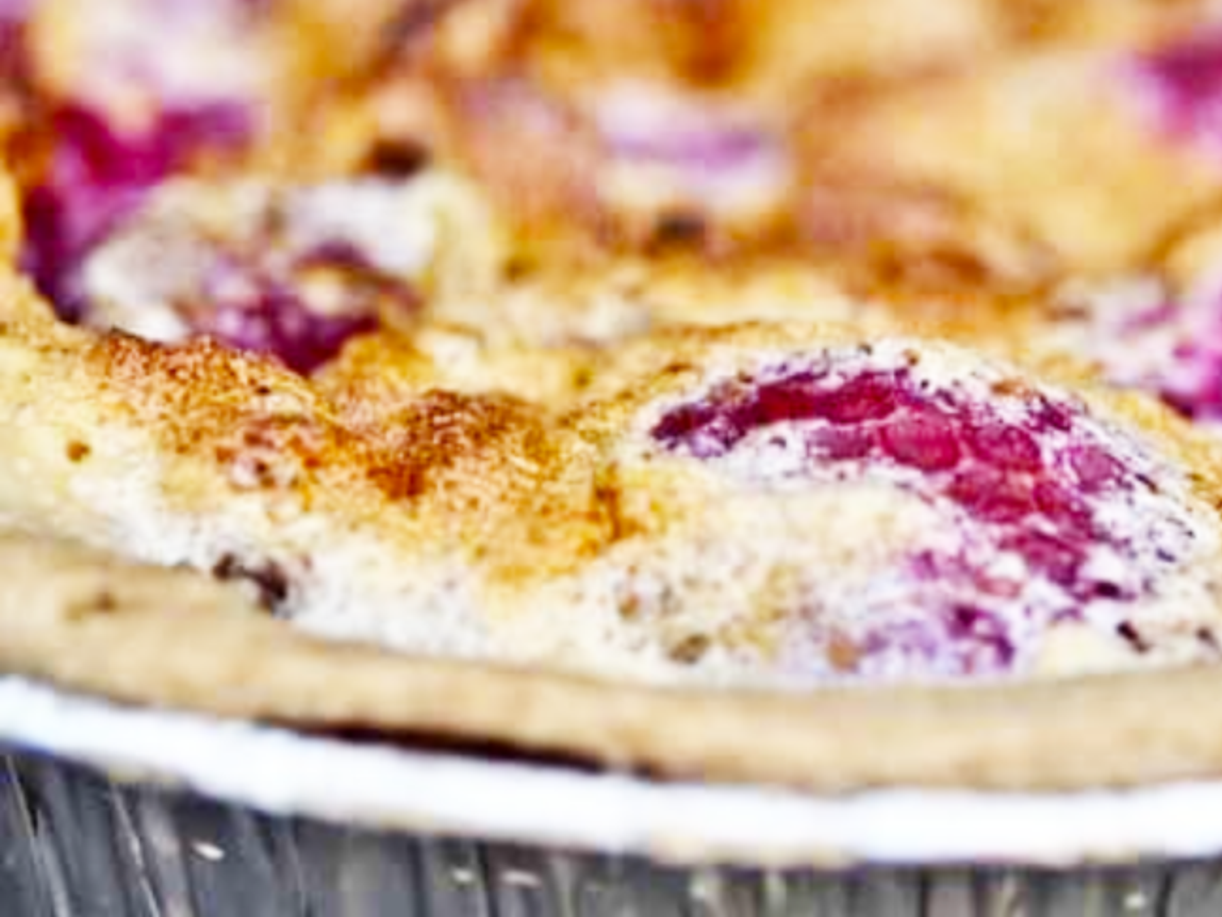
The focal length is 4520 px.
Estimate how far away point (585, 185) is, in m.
0.219
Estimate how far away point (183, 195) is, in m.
0.212
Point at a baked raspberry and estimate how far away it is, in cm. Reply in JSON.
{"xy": [972, 468], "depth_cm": 17.6}
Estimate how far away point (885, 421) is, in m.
0.178
